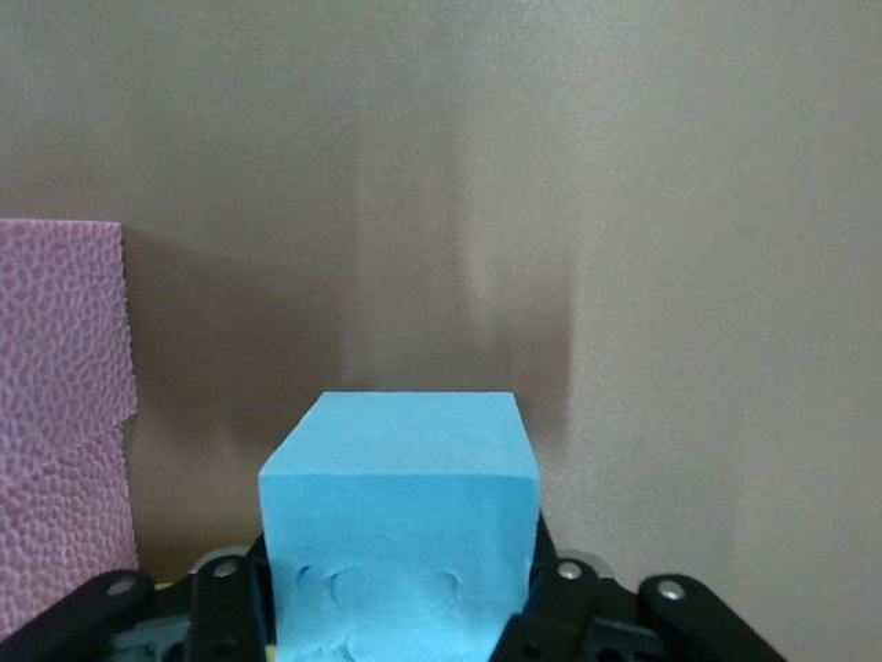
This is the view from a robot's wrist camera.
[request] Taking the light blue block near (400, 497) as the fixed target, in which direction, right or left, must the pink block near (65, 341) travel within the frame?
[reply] right
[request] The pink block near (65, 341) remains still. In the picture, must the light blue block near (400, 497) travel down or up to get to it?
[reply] up
